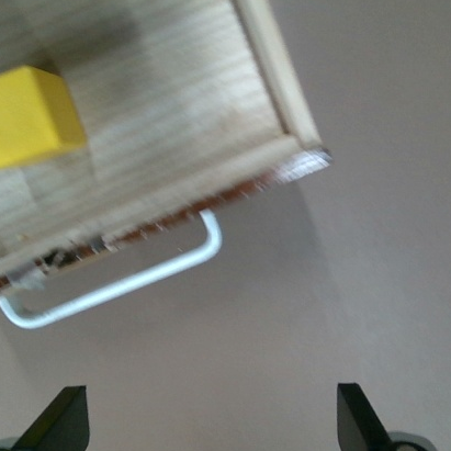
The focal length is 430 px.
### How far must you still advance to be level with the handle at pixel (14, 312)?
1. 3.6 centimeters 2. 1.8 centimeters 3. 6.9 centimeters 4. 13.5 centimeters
4.

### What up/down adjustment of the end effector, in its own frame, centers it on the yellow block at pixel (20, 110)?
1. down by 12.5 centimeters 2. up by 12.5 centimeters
2.

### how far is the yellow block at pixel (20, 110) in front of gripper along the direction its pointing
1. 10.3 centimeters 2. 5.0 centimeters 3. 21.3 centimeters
1.

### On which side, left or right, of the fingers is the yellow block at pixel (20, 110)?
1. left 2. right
1.

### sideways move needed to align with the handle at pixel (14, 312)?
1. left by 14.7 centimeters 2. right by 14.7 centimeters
1.

